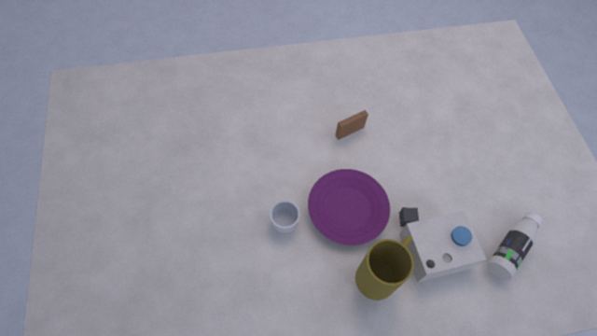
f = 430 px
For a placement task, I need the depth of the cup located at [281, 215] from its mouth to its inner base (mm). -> 31
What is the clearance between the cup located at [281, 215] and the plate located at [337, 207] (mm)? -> 18
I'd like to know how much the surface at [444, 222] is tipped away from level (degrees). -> 0
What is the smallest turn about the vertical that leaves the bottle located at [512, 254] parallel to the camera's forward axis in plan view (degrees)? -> 37
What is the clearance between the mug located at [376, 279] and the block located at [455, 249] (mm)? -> 8
